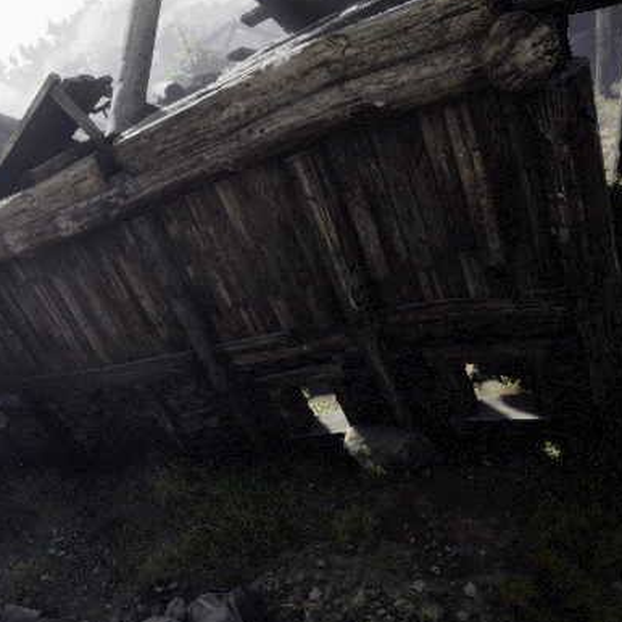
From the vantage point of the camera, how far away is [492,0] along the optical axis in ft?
15.6

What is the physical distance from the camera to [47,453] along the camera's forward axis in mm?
10469

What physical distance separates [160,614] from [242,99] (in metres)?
6.13

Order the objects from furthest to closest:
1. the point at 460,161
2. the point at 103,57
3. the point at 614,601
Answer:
the point at 103,57 → the point at 460,161 → the point at 614,601

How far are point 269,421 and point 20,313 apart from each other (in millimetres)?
4622

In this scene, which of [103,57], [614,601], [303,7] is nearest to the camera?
[614,601]

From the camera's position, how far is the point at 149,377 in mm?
8202

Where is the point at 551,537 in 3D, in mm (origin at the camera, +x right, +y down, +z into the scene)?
(2538, 2419, 5388)

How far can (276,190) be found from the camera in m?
6.12

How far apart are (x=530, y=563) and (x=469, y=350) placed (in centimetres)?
242

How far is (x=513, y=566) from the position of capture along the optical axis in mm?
5287

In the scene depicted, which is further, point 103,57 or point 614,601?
point 103,57

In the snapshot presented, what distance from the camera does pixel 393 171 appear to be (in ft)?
18.6

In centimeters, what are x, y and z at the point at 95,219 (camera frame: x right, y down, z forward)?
(-289, -118, 693)

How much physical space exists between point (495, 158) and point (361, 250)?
1617mm

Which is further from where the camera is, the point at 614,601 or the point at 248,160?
the point at 248,160

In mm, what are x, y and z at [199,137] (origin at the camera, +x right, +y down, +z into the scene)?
(-1279, -1884, 6036)

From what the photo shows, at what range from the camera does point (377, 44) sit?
5160 mm

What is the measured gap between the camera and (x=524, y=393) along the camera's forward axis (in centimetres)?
766

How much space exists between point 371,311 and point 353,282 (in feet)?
1.48

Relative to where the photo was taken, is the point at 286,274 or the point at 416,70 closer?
the point at 416,70

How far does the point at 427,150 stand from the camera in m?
5.50

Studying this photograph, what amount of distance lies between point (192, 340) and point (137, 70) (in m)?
3.70
